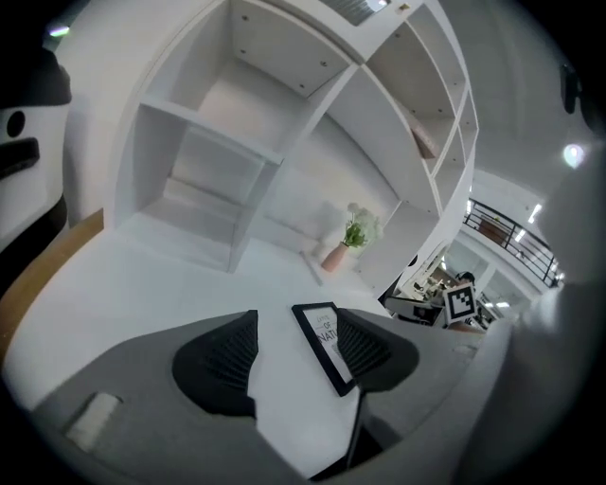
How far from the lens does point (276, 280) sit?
367 millimetres

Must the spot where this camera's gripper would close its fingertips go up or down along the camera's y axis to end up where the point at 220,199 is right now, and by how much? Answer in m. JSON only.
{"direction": "up", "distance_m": 0.187}

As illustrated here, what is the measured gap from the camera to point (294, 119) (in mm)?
370

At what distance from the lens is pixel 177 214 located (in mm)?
319

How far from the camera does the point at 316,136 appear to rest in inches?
16.78

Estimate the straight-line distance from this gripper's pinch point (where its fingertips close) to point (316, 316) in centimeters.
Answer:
24.8

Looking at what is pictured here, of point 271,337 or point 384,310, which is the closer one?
point 271,337

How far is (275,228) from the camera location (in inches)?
20.86

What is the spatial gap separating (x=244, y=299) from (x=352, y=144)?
61.8 cm

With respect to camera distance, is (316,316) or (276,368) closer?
(276,368)

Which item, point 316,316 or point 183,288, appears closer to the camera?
point 183,288

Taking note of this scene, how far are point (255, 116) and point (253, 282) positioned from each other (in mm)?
466

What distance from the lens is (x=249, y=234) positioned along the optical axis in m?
0.261

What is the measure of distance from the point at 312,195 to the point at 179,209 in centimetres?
45.2

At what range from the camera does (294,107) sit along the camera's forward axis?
1.149ft

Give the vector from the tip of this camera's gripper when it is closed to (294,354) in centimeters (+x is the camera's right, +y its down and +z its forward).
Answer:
(-1.9, 14.4, 9.8)

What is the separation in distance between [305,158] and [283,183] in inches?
4.52

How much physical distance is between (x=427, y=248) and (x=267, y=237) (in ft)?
5.424

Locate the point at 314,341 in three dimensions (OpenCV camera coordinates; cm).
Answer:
(2.8, 19.8, 24.6)

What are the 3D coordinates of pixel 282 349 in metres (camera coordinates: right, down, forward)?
(-0.031, 0.185, 0.208)

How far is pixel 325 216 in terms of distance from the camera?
59.9cm

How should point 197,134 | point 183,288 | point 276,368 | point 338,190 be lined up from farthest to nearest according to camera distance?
point 338,190 > point 197,134 > point 183,288 > point 276,368

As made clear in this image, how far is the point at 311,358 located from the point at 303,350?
2.1 centimetres

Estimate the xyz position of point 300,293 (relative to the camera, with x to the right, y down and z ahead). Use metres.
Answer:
(0.000, 0.145, 0.379)

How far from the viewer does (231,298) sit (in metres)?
0.242

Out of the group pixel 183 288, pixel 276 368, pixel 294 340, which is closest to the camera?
pixel 276 368

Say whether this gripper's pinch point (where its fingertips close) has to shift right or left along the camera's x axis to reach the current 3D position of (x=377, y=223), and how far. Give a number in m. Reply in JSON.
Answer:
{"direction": "right", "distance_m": 0.251}
